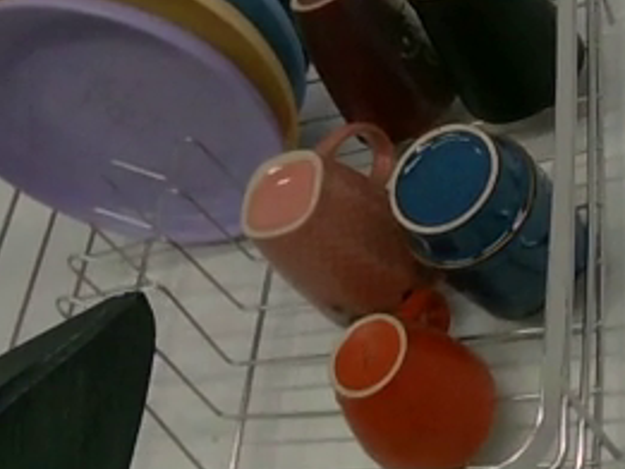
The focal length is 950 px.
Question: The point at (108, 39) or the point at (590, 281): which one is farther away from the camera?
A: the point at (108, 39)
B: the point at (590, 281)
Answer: A: the point at (108, 39)

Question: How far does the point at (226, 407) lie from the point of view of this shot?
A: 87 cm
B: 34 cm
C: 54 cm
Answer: C: 54 cm

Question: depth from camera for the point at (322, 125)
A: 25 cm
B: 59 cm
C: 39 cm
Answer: B: 59 cm

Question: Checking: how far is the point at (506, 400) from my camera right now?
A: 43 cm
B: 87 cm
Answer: A: 43 cm

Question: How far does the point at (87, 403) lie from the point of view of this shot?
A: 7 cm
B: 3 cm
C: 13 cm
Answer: C: 13 cm

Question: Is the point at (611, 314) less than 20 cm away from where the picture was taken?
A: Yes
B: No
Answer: B: No

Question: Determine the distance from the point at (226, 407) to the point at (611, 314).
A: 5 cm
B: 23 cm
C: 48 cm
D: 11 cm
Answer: B: 23 cm

